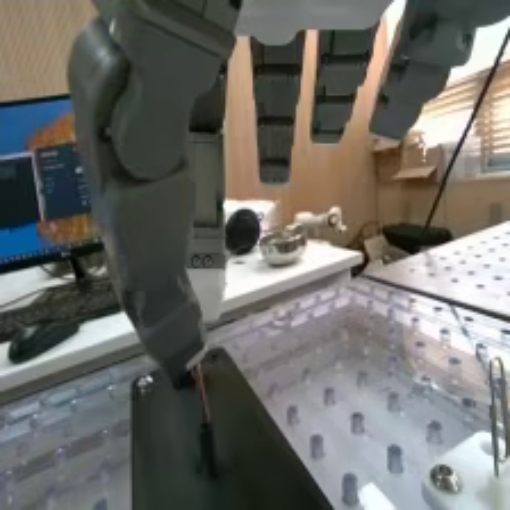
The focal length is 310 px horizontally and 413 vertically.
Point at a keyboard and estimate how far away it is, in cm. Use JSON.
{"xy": [96, 299], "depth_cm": 70.1}
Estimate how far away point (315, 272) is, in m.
0.676
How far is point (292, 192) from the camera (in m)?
2.948
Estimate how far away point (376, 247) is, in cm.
259.2
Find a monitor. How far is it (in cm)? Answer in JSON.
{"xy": [44, 199], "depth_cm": 81.2}
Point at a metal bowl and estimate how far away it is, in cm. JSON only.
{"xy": [285, 247], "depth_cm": 73.0}
